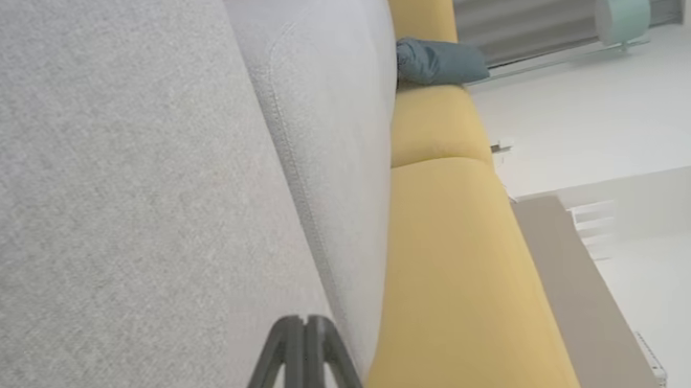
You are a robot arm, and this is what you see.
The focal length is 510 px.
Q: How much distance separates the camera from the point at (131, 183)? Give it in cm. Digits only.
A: 21.2
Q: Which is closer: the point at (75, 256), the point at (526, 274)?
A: point at (75, 256)
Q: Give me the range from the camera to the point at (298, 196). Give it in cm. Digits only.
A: 65.7
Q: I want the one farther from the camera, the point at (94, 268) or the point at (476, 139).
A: point at (476, 139)
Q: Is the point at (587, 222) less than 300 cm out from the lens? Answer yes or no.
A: Yes.
